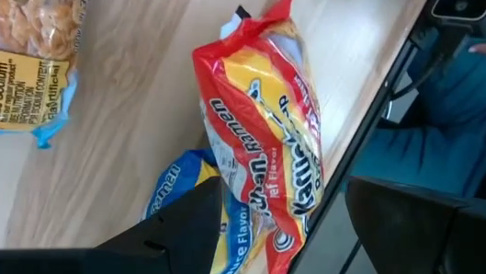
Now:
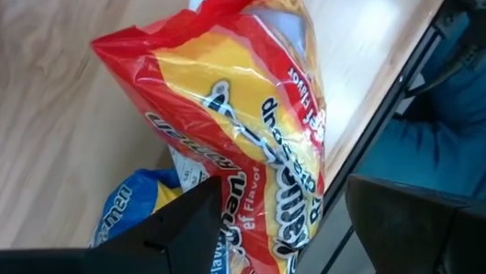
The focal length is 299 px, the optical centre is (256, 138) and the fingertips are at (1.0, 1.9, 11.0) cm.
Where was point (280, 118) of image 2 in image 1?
[291, 111]
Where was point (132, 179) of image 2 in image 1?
[182, 158]
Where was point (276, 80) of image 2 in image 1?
[287, 83]
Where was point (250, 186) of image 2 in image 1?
[271, 162]
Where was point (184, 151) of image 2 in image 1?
[224, 132]
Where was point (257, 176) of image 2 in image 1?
[275, 154]
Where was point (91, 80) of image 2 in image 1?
[148, 88]
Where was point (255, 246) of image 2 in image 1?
[278, 210]
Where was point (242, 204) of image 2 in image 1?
[267, 175]
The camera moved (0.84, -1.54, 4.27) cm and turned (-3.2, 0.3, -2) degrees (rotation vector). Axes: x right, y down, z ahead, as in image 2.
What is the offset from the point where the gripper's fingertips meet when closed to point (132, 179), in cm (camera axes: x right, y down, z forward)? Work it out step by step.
Match in image 1: (182, 158)
Lens distortion: small
Corrected for the turn = (182, 158) rotated by (3.2, -0.3, 2) degrees = (180, 139)
Parallax in x = 180 − 132 = 48 px
Pixels from centre = 180 − 256 = -76 px
Depth = (focal length × move right − pixels from centre × move ahead) / parallax = (299 × 0.84 − (-76) × 4.27) / 48 = (251.16 − (-324.52)) / 48 = 575.68 / 48 = 12.0 cm
Right of the camera = (x − centre x) × depth / focal length = (132 − 256) × 12.0 / 299 = -5.0 cm
Down from the camera = (y − centre y) × depth / focal length = (179 − 138) × 12.0 / 299 = 1.6 cm
Offset = (right, down, depth) − fingertips = (-5.0, 1.6, 12.0) − (1.0, 1.9, 11.0) = (-6.0, -0.3, 1.0) cm
If I closed now, would that point be between the fingertips? no
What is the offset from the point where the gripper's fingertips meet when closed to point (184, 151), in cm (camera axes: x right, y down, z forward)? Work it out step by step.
Match in image 1: (224, 132)
Lens distortion: small
Corrected for the turn = (224, 132) rotated by (3.2, -0.3, 2) degrees = (223, 114)
Parallax in x = 223 − 184 = 39 px
Pixels from centre = 223 − 256 = -33 px
Depth = (focal length × move right − pixels from centre × move ahead) / parallax = (299 × 0.84 − (-33) × 4.27) / 39 = (251.16 − (-140.91)) / 39 = 392.07 / 39 = 10.1 cm
Right of the camera = (x − centre x) × depth / focal length = (184 − 256) × 10.1 / 299 = -2.4 cm
Down from the camera = (y − centre y) × depth / focal length = (151 − 138) × 10.1 / 299 = 0.4 cm
Offset = (right, down, depth) − fingertips = (-2.4, 0.4, 10.1) − (1.0, 1.9, 11.0) = (-3.4, -1.5, -0.9) cm
If I closed now, would that point be between the fingertips? maybe
